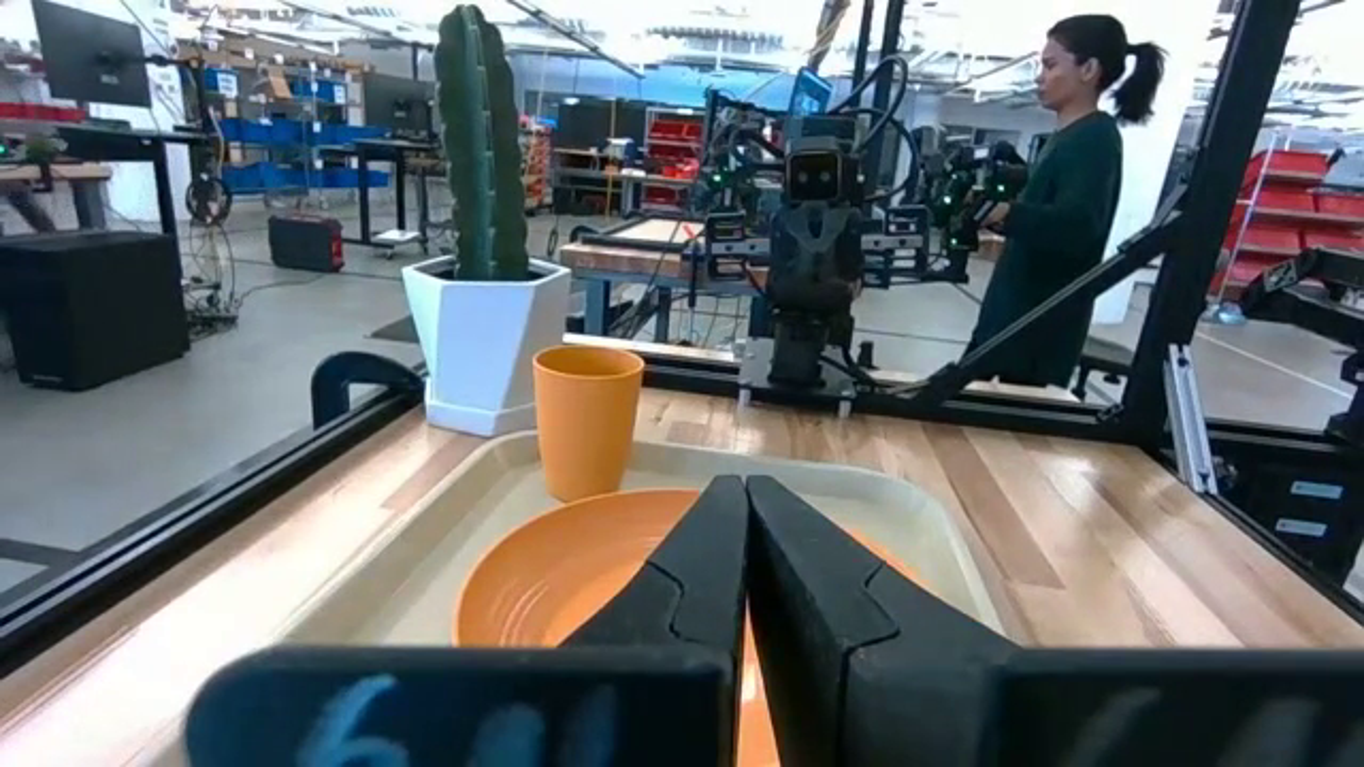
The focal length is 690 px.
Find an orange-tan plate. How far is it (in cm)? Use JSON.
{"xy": [550, 574], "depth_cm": 40.2}
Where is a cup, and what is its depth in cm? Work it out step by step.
Pixel: (589, 380)
Opposite edges: (538, 423), (634, 423)
Span in pixels = 634 - 538 = 96 px
Physical span: about 6.7 cm
Distance from the camera = focal length * physical span / span in pixels = 690 * 6.7 / 96 = 48.2 cm
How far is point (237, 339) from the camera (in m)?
3.601
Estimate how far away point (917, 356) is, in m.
3.654
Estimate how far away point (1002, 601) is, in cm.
43.4
